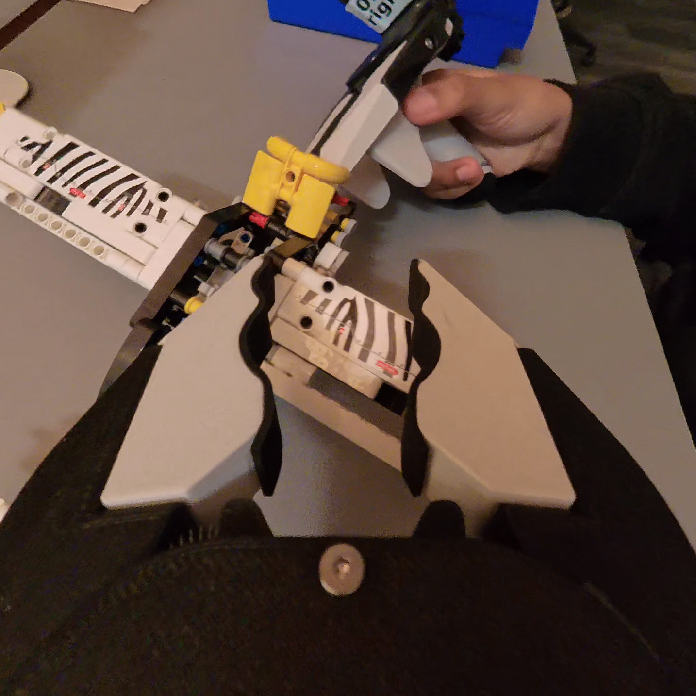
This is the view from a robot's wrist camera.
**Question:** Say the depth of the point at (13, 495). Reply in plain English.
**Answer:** In this image, the depth of the point at (13, 495) is roughly 19.8 cm.

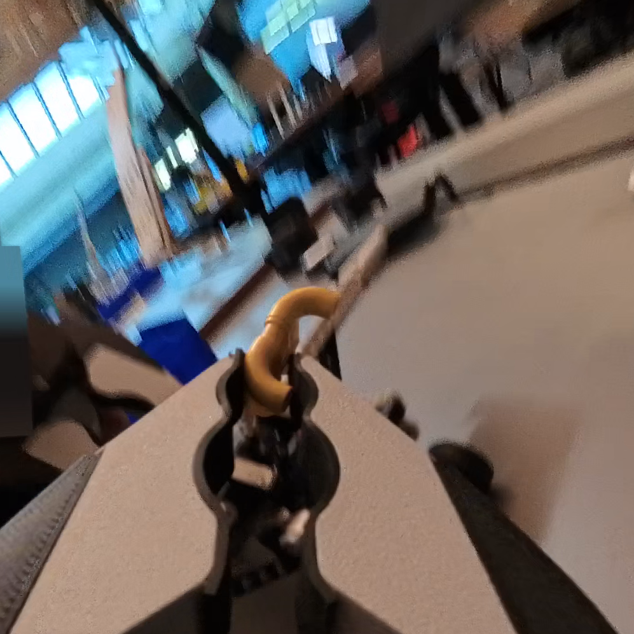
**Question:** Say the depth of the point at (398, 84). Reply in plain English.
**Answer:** In this image, the depth of the point at (398, 84) is roughly 251.6 cm.

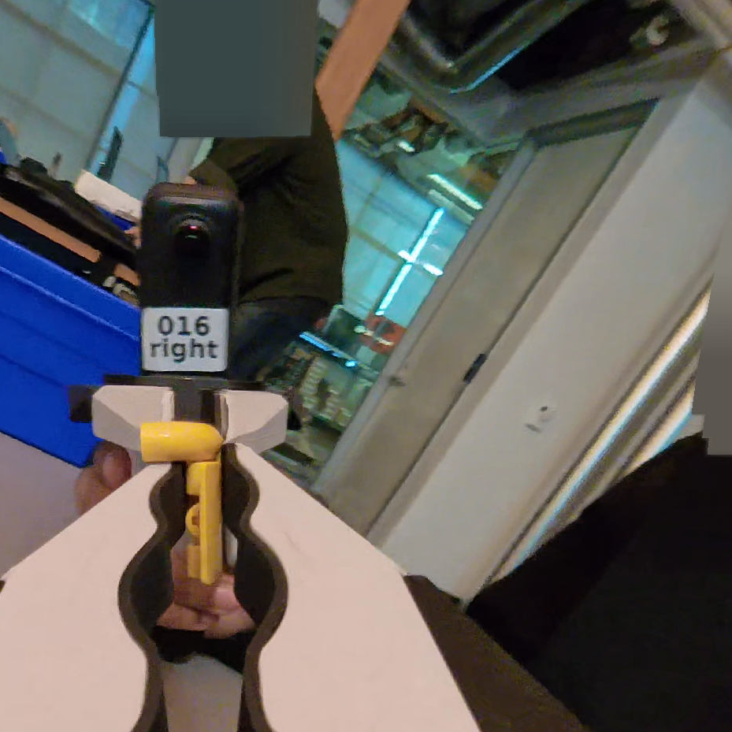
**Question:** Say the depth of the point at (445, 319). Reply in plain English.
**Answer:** In this image, the depth of the point at (445, 319) is roughly 413.4 cm.

